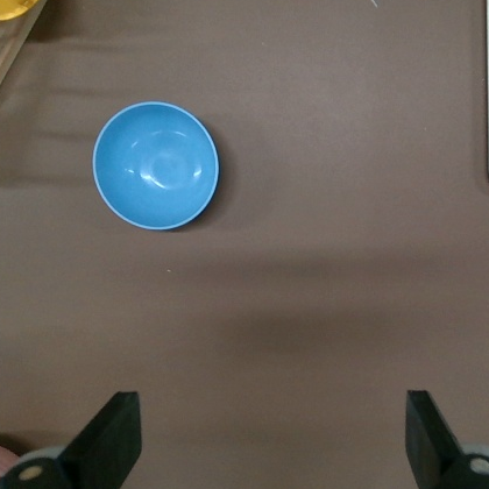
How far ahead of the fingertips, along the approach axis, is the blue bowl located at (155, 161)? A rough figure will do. Along where the gripper points, the separation between its tips and the blue bowl located at (155, 161) is 0.36 metres.
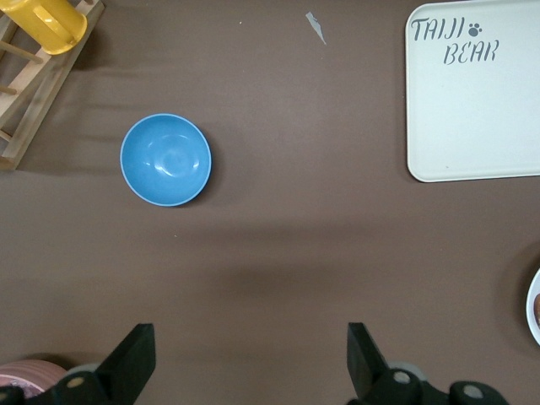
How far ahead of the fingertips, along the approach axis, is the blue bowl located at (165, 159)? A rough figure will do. Along where the gripper points, the separation between its tips and the blue bowl located at (165, 159) is 0.36 metres.
